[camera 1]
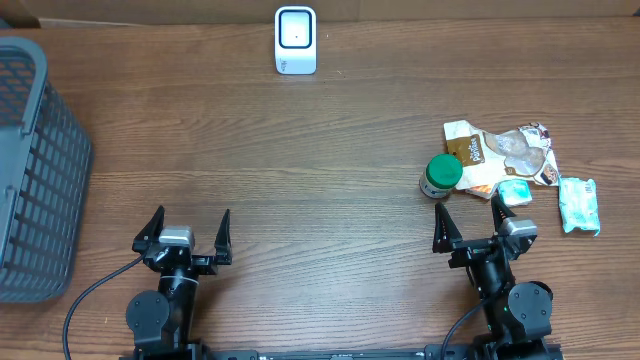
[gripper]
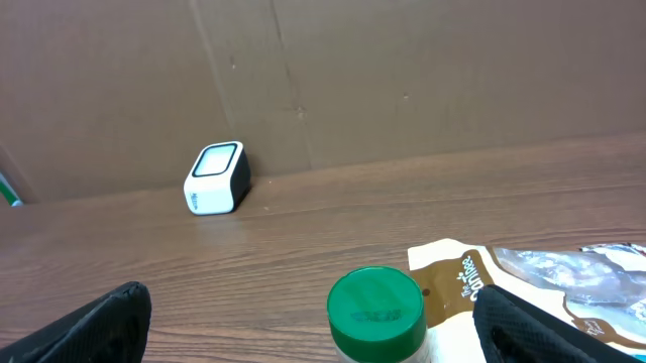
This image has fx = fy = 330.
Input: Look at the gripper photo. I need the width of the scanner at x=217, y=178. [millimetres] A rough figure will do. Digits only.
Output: 120
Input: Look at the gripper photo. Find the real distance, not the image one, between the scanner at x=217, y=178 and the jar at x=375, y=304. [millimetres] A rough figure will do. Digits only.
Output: 397
